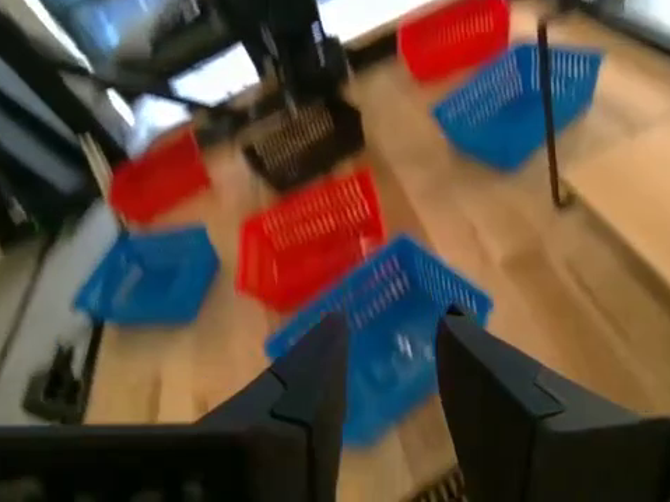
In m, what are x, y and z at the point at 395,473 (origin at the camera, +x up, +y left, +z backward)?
(-0.160, -0.043, -0.324)

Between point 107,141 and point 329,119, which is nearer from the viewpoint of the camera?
point 329,119

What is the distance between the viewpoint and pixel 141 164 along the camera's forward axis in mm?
726

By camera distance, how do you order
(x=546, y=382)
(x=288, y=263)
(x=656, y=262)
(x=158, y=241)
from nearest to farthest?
(x=546, y=382) < (x=656, y=262) < (x=288, y=263) < (x=158, y=241)

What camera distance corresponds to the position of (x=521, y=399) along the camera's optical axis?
0.064 m

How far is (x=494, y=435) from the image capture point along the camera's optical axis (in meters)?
0.071

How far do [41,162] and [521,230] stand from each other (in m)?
0.891

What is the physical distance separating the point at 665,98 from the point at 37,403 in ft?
2.272

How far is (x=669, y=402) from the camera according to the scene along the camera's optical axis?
285 mm

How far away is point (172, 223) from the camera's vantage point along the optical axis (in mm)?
670

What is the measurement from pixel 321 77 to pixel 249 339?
0.465 metres

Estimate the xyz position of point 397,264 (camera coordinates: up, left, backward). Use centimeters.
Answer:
(-1.2, -5.5, -39.7)

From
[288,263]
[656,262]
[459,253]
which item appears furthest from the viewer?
[288,263]

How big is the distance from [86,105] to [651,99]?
0.750 metres

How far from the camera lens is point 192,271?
1.640 feet

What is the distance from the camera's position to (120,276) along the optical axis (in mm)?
580

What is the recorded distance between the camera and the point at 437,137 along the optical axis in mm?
550

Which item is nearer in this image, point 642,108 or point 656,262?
point 656,262

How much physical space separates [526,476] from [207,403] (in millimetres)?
409

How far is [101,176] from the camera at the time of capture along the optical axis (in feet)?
2.403

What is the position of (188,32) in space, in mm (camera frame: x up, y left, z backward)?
(508, 341, -1065)

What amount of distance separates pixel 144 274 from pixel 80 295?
3.31 inches

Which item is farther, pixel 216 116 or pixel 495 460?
pixel 216 116
